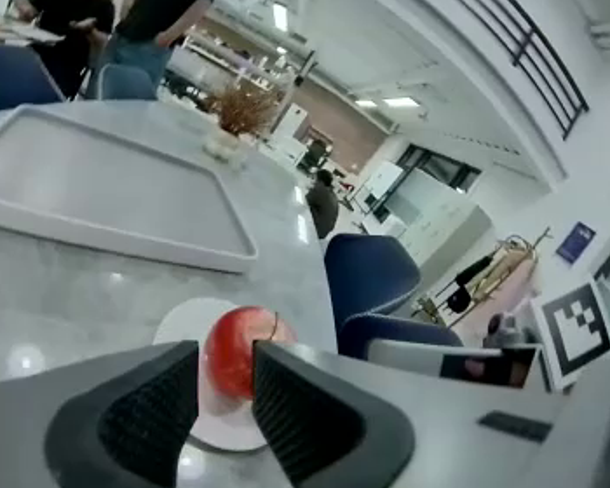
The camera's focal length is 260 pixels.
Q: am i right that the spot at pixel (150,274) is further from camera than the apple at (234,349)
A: Yes.
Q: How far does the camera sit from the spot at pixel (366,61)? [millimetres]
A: Around 3859 mm.
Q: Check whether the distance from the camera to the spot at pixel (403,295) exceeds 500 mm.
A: Yes.
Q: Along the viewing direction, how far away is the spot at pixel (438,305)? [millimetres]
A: Around 3262 mm.
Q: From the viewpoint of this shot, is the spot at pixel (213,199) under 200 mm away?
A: No.
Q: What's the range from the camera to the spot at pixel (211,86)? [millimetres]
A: Around 2203 mm.
